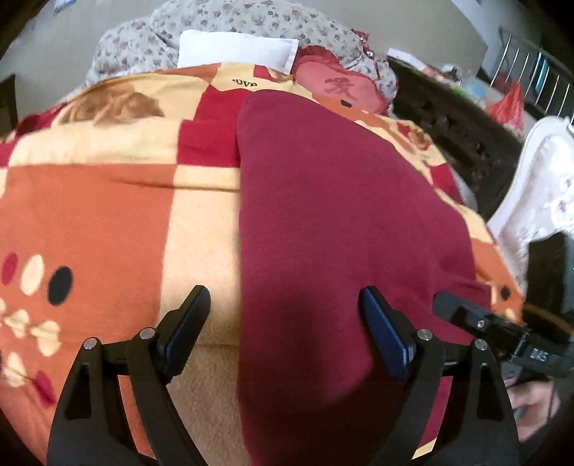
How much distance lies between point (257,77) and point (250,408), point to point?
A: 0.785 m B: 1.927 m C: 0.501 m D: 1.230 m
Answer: C: 0.501 m
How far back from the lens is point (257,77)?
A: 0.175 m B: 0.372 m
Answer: B: 0.372 m
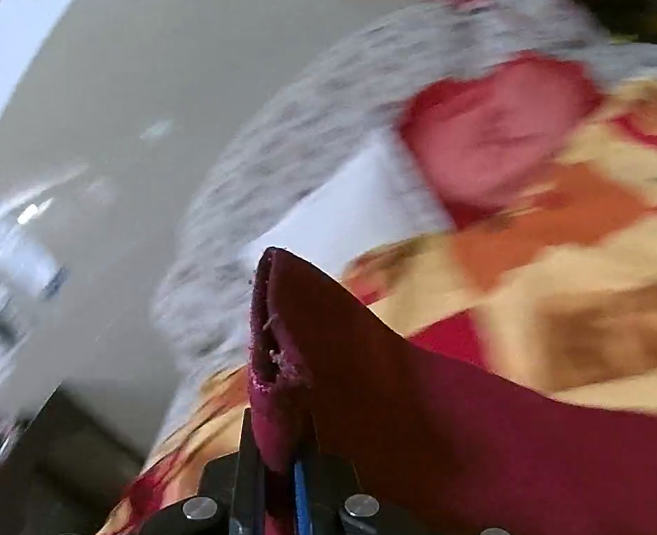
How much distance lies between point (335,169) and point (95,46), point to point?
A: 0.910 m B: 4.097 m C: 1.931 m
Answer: A: 0.910 m
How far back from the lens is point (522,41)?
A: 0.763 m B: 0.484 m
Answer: A: 0.763 m
